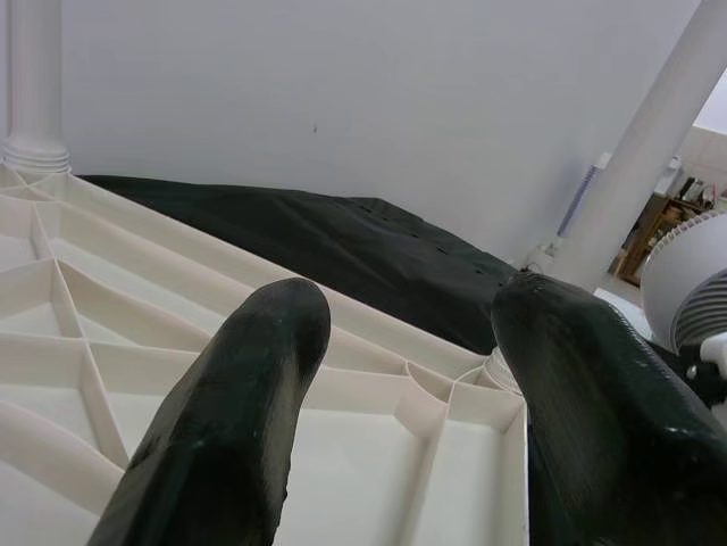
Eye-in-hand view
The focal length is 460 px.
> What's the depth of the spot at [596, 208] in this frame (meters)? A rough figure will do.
0.27 meters from the camera.
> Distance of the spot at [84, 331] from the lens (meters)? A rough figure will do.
Close to 0.23 meters.
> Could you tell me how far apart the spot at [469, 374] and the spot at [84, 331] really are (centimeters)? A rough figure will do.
Estimated: 21 centimeters.
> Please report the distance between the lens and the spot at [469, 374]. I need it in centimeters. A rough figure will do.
29 centimeters.
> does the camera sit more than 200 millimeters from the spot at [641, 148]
yep
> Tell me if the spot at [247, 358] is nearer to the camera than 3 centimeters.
nope
